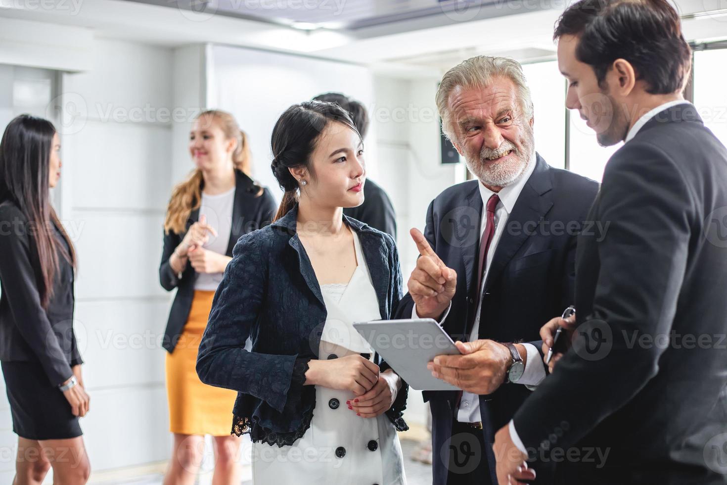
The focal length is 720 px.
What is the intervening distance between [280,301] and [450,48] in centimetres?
275

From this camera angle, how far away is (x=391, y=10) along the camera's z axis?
3.85 m

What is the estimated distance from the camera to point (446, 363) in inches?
62.9

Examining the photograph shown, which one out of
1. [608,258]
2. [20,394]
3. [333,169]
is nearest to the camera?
[608,258]

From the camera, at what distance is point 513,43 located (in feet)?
13.2

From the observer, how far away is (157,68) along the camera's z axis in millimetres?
4383

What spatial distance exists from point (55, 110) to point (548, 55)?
2.87 m

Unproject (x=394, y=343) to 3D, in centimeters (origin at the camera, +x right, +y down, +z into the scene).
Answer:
(7, 23, 160)

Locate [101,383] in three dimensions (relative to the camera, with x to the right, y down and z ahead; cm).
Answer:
(-153, 82, 420)

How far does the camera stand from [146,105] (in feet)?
14.3

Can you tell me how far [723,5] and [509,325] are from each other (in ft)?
7.22

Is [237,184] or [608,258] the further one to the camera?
[237,184]

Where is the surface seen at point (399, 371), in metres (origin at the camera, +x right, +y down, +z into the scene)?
(0.09, 0.32, 1.78)

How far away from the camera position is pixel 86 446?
4094 mm

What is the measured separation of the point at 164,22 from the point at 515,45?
1.94 m

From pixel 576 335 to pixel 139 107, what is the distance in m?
3.62

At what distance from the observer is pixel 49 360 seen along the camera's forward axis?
2.85 meters

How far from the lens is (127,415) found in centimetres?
429

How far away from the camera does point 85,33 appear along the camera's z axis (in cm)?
389

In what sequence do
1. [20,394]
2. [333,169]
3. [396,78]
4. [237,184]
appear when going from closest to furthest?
1. [333,169]
2. [20,394]
3. [237,184]
4. [396,78]

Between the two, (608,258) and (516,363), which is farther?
(516,363)

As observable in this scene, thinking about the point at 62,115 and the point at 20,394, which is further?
the point at 62,115

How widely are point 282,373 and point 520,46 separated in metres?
2.97
